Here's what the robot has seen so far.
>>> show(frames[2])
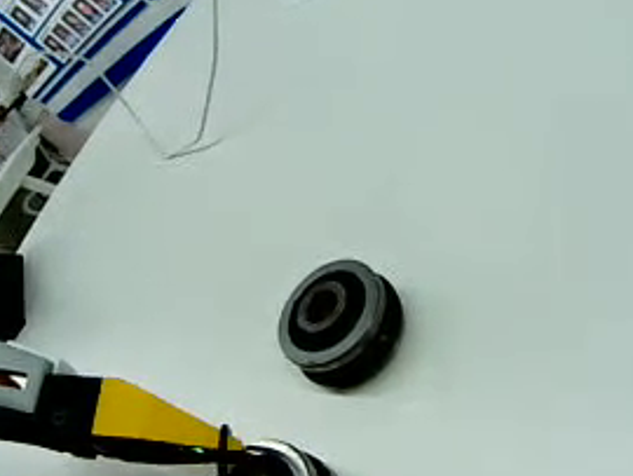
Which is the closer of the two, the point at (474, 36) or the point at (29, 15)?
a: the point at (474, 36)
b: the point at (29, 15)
a: the point at (474, 36)
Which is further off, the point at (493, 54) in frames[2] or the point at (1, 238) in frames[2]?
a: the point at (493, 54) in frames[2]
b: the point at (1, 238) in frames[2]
b: the point at (1, 238) in frames[2]
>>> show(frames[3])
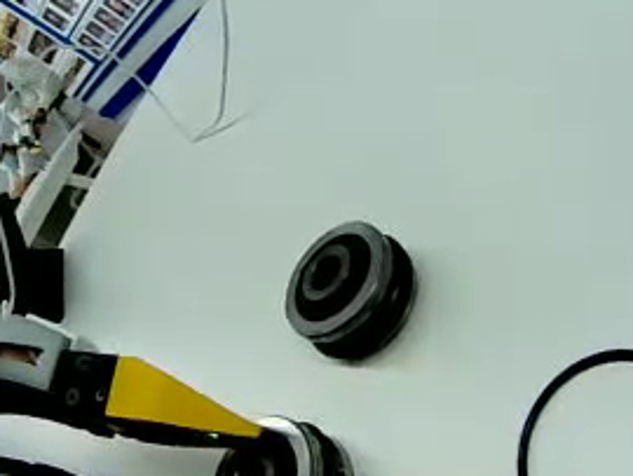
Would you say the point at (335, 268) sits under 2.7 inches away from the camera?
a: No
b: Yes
a: No
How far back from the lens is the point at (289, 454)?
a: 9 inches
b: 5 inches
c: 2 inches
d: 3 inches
b: 5 inches
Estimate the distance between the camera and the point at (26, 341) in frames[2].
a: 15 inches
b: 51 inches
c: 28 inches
a: 15 inches
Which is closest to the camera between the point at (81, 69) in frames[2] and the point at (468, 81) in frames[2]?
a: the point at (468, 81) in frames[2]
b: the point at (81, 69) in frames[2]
a: the point at (468, 81) in frames[2]
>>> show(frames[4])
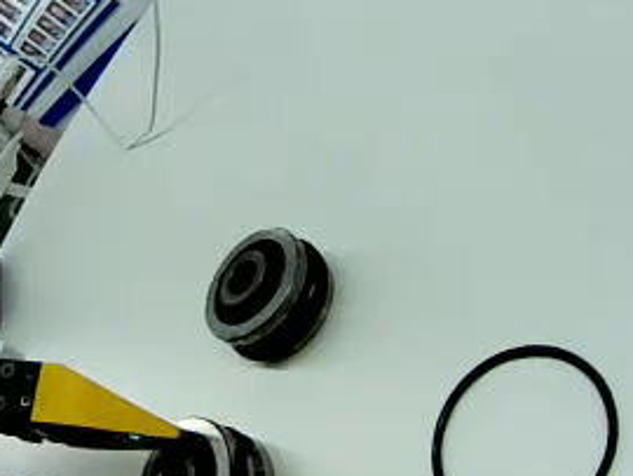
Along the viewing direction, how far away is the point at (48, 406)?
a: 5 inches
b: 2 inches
a: 5 inches
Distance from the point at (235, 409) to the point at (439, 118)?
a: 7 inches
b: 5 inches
b: 5 inches
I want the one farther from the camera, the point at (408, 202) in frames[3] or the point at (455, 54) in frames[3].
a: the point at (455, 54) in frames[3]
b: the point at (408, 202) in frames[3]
a: the point at (455, 54) in frames[3]
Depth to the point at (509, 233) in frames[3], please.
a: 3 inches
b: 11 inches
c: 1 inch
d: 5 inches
d: 5 inches
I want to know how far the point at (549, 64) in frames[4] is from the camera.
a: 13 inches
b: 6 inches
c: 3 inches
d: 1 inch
b: 6 inches
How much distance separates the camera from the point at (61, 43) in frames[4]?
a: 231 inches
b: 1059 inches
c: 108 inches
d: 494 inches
c: 108 inches
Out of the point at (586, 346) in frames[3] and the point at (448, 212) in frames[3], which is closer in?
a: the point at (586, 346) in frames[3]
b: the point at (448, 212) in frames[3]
a: the point at (586, 346) in frames[3]
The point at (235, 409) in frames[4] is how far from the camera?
6 inches
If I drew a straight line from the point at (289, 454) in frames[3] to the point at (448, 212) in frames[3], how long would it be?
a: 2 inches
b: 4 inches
b: 4 inches
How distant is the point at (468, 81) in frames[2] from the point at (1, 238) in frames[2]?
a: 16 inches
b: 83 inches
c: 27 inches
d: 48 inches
b: 83 inches
